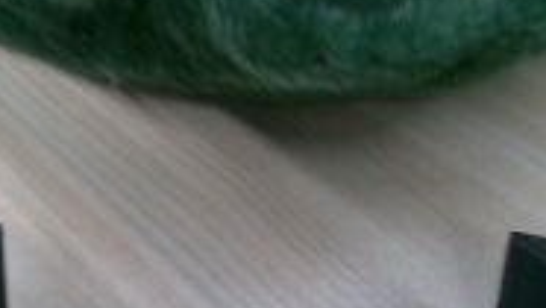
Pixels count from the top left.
What's the distance to point [544, 262] from the camera position?
[a] 6 inches
[b] 3 inches

[b]

What's the distance between point [544, 98] and point [71, 265]?
[a] 1 inch
[b] 2 inches
[c] 4 inches

[c]

What's the camera's distance to point [110, 36]?
[a] 7 inches
[b] 10 inches
[c] 5 inches

[c]

From where the camera sits, does point [427, 274] lie nearer than point [544, 98]?
[a] No
[b] Yes

[b]

Would you say point [71, 265] sits under 2 inches away from the camera?
[a] No
[b] Yes

[a]

How far back from the lens is point [438, 27]?
[a] 4 inches
[b] 2 inches

[a]

What's the depth to point [206, 297]?
[a] 7 inches
[b] 4 inches

[b]

